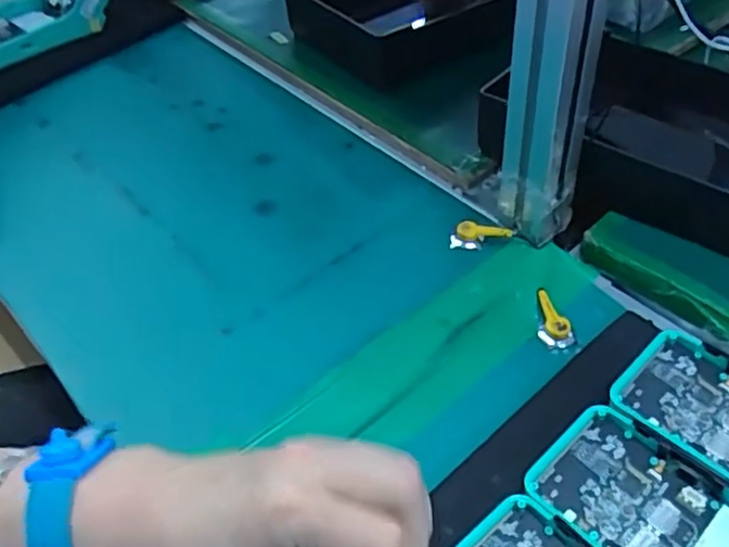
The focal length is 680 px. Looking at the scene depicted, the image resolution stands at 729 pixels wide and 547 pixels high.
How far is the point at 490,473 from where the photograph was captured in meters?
0.381

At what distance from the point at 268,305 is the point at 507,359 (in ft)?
0.553

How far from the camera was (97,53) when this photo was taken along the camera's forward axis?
2.411 ft

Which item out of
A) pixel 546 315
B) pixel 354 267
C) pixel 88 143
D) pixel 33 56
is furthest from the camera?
pixel 33 56

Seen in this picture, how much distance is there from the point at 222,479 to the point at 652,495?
0.216m

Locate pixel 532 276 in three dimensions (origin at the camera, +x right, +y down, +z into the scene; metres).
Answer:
(0.122, 0.002, 0.477)

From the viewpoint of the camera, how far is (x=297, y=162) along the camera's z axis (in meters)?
0.595

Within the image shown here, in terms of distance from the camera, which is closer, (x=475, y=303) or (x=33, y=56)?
(x=475, y=303)

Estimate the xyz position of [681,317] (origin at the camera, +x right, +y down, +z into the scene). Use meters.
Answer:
(0.220, 0.030, 0.448)

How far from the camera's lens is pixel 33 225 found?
0.562m

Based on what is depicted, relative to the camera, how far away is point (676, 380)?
0.393 meters

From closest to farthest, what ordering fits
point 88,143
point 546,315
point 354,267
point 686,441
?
1. point 686,441
2. point 546,315
3. point 354,267
4. point 88,143

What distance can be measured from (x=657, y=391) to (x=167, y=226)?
376mm

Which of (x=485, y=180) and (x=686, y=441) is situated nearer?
(x=686, y=441)

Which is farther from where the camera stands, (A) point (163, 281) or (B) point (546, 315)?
(A) point (163, 281)

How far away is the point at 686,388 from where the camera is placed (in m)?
0.389

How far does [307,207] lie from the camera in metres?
0.551

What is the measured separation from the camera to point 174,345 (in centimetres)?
46.8

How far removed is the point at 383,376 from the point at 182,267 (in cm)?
18.4

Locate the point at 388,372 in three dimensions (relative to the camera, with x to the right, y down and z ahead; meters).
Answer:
(0.018, 0.062, 0.433)

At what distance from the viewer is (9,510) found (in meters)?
0.333

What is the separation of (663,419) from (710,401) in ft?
0.110

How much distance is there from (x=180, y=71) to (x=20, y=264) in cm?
25.0
